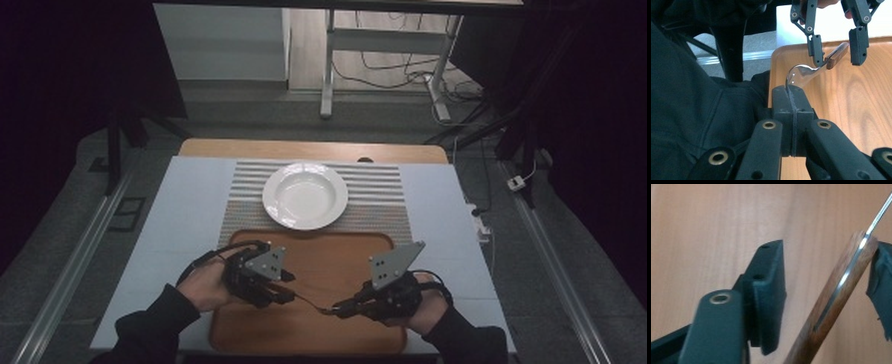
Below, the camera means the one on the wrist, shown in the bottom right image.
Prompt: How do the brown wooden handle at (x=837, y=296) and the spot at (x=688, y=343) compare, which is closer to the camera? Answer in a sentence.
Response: Checking the brown wooden handle at (x=837, y=296) against the spot at (x=688, y=343), the one with less depth is the spot at (x=688, y=343).

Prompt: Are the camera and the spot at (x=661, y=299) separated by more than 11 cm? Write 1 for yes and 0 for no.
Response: 1

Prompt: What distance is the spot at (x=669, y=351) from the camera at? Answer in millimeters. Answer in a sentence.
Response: Along the camera's viewing axis, the spot at (x=669, y=351) is 77 mm out.

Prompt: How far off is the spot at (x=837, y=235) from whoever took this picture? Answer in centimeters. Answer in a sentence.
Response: The depth of the spot at (x=837, y=235) is 19.7 cm.

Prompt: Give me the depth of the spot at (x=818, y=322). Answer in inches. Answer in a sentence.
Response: Along the camera's viewing axis, the spot at (x=818, y=322) is 3.5 in out.

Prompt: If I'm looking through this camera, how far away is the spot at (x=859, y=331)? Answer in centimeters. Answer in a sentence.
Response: The spot at (x=859, y=331) has a depth from the camera of 17.0 cm.

